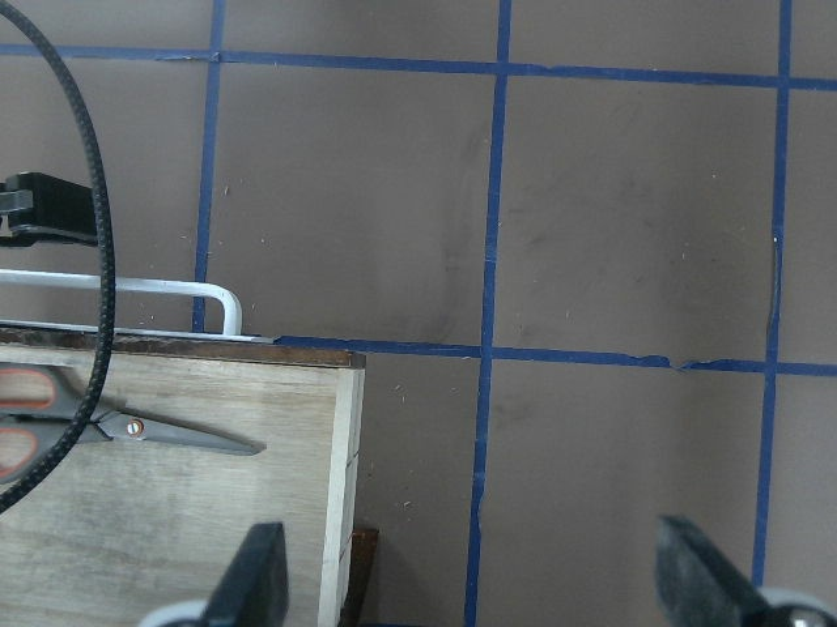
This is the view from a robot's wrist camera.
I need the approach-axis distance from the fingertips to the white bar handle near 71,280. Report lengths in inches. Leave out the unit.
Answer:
8.4
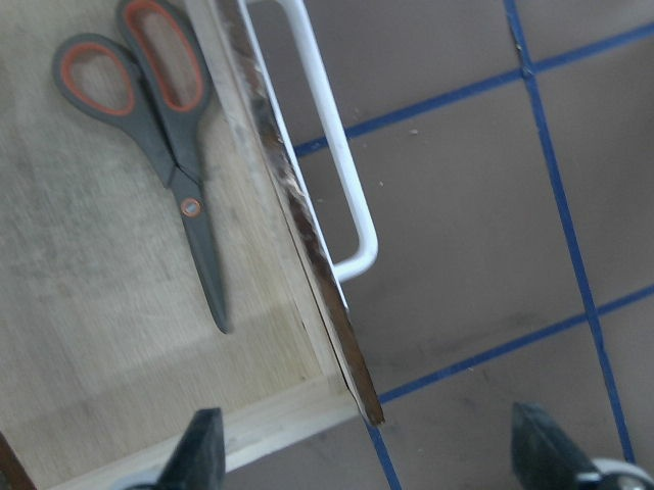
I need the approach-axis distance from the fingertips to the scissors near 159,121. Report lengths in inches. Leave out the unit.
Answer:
4.7
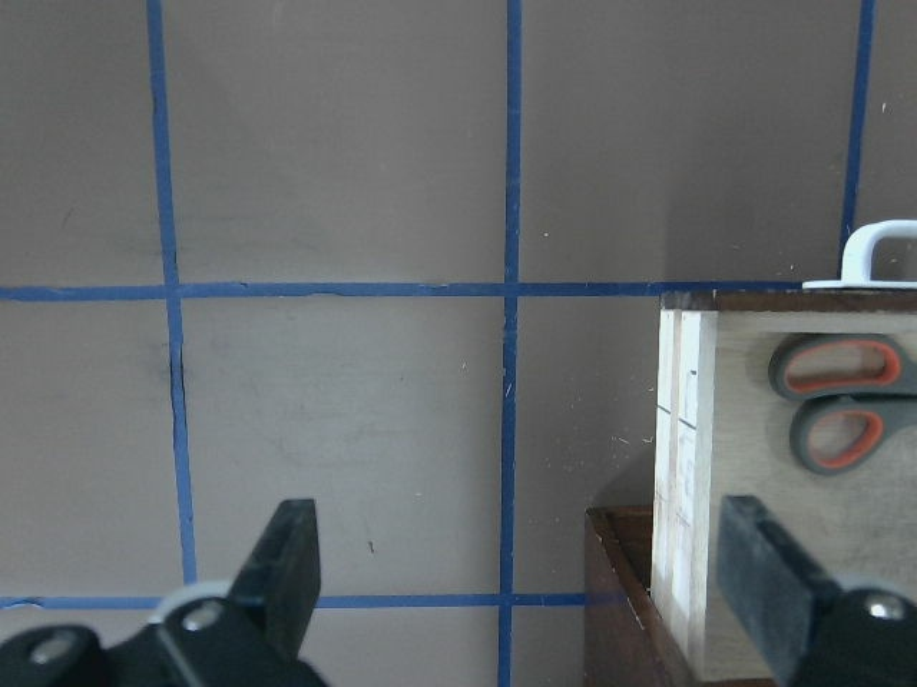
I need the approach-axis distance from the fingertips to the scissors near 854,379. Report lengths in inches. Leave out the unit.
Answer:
8.3
